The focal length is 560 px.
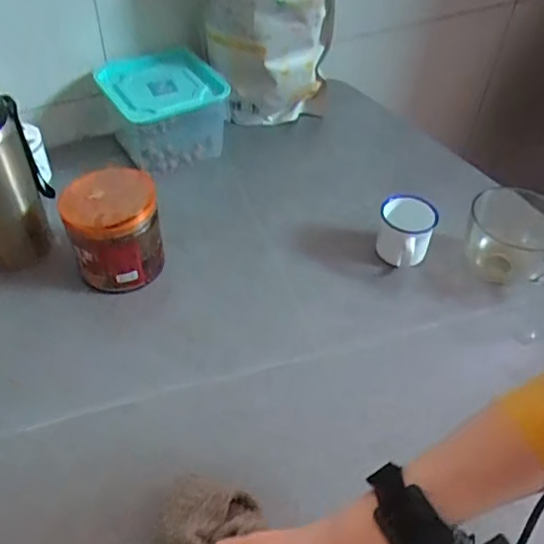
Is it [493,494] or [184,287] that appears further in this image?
[184,287]

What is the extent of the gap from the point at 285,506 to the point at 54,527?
188 mm

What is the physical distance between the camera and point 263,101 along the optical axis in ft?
2.660

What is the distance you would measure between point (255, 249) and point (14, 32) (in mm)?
430

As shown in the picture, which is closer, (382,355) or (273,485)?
(273,485)

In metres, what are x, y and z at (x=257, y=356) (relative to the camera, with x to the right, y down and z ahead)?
(-0.014, 0.084, 0.555)

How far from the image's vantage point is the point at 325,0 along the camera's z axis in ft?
2.373

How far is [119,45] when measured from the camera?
0.748 metres

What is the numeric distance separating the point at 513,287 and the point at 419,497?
1.120 feet

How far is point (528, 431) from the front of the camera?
340 mm

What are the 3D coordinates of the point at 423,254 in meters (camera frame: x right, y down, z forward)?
(0.172, -0.020, 0.631)

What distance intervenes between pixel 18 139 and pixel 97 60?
9.21 inches

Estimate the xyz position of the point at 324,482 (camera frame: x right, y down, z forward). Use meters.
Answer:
(0.046, 0.181, 0.481)

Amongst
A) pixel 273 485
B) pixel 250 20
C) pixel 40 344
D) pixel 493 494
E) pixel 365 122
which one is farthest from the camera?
pixel 365 122

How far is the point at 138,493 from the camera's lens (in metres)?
0.463

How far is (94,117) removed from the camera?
75.2cm

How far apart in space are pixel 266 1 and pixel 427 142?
304mm

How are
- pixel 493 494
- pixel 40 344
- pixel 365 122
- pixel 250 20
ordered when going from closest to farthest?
pixel 493 494 < pixel 40 344 < pixel 250 20 < pixel 365 122

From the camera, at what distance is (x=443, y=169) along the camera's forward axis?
840 mm

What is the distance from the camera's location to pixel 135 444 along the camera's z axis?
492 millimetres

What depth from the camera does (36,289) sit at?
2.023ft

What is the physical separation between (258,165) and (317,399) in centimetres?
37.5
